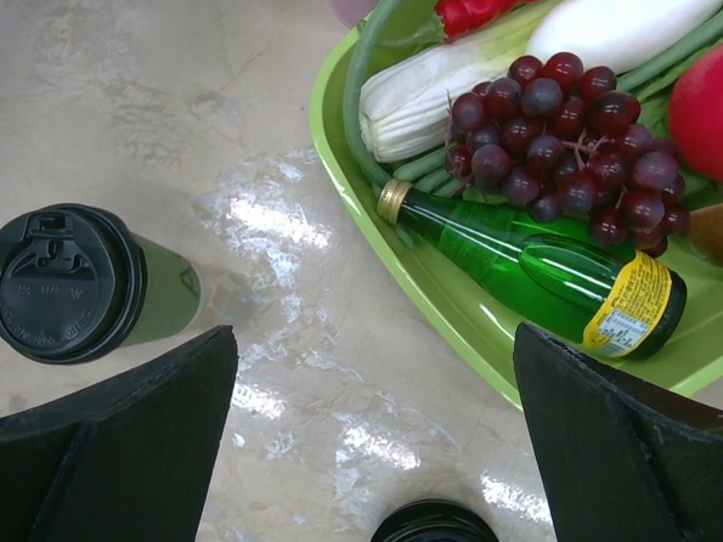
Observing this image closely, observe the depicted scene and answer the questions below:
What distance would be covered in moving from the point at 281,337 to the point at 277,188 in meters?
0.113

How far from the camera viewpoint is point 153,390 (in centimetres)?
9.5

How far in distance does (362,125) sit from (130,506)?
0.817 feet

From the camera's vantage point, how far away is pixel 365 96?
0.290 metres

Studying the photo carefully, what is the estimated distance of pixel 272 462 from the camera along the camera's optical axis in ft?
1.136

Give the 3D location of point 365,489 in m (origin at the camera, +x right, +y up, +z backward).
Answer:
(0.003, -0.154, -0.334)

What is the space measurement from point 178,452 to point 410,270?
7.38 inches

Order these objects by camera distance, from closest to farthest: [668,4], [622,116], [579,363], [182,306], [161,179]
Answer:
[579,363] → [622,116] → [668,4] → [182,306] → [161,179]

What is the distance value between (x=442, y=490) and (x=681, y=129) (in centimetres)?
26.8

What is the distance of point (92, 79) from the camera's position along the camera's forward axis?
15.98 inches

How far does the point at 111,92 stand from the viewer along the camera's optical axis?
1.319 ft

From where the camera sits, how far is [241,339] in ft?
1.182

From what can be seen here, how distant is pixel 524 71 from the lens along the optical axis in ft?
0.837

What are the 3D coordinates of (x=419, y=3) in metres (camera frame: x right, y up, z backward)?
(0.034, 0.157, -0.279)

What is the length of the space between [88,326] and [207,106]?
0.211m

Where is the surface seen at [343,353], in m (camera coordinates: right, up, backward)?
(-0.013, -0.060, -0.347)

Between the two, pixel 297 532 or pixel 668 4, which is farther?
pixel 297 532

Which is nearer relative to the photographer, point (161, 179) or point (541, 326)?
point (541, 326)

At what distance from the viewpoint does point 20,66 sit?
41.9 centimetres

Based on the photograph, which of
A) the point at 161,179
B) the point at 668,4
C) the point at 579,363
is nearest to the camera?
the point at 579,363

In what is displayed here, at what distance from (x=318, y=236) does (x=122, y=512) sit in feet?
0.933

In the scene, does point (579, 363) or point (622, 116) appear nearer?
point (579, 363)

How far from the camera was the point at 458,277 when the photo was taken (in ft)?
1.096
